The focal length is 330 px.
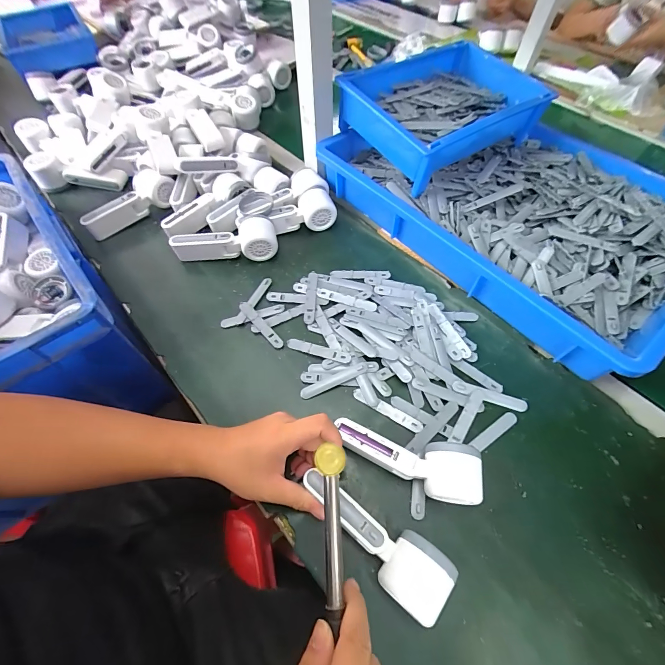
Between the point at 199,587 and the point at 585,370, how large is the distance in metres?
0.522

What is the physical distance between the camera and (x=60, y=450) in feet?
0.982

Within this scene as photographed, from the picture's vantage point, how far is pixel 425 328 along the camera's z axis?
0.468 meters

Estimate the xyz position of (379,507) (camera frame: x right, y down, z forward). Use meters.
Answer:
(0.053, 0.199, 0.376)

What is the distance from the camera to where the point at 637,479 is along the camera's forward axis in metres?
0.384

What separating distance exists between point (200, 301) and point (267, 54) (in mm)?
824

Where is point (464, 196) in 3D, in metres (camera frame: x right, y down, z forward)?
(0.215, -0.220, 0.536)

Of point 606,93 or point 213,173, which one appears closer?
point 213,173

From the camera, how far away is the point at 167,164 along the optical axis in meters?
0.585

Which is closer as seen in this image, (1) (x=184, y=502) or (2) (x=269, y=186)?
(1) (x=184, y=502)

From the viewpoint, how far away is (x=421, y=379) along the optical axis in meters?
0.438

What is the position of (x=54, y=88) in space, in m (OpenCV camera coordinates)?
(-0.661, -0.582, 0.789)

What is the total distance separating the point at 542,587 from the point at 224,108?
95.3 cm

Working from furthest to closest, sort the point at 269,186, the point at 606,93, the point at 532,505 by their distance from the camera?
the point at 606,93 > the point at 269,186 > the point at 532,505

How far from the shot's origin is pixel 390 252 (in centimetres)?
55.7

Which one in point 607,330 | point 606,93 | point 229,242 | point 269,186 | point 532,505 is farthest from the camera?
point 606,93

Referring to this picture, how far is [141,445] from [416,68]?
0.684m

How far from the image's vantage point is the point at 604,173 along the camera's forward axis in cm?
54.1

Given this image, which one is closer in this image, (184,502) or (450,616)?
(450,616)

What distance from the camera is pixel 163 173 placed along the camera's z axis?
59.1 centimetres

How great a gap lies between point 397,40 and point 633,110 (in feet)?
2.078

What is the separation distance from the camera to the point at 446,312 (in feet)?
1.635

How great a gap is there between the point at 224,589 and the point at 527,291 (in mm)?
512
